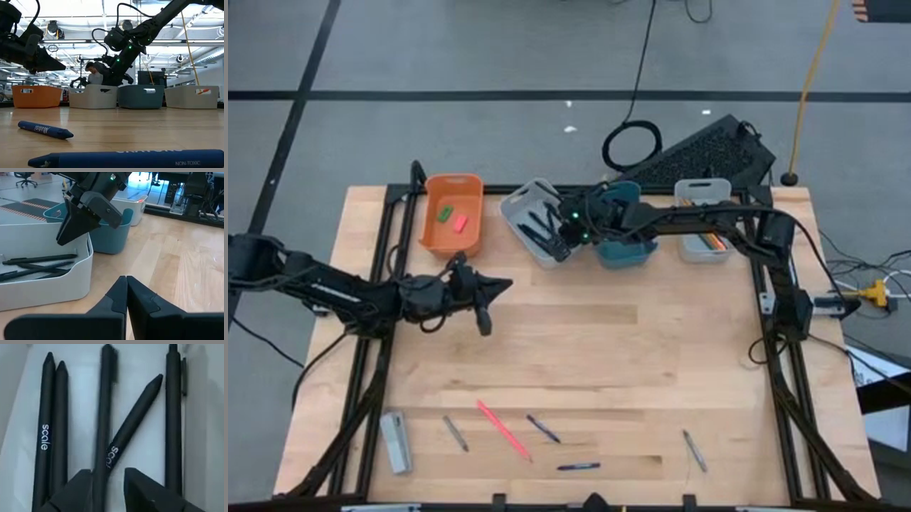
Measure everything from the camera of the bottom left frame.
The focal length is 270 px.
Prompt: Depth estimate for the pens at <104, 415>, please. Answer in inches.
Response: 7.1 in

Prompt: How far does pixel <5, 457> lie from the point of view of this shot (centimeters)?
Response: 17.8 cm

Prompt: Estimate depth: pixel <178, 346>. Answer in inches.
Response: 7.9 in

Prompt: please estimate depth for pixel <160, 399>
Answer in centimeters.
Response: 19.0 cm

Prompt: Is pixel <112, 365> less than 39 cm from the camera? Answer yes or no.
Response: Yes

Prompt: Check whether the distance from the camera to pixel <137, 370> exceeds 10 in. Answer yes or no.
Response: No

